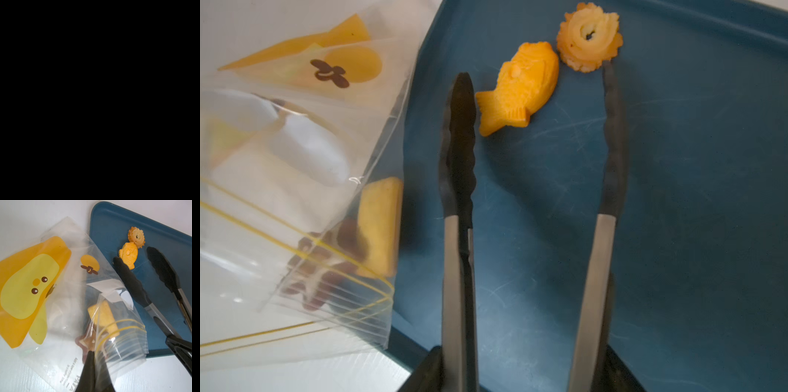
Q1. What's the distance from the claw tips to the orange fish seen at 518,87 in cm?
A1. 13.7cm

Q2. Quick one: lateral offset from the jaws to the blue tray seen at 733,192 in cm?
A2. 12.4cm to the right

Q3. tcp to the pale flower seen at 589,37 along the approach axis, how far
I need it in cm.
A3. 12.7cm

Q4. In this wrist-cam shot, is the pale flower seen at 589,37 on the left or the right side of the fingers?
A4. right

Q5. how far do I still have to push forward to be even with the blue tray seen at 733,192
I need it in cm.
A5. 7.3cm

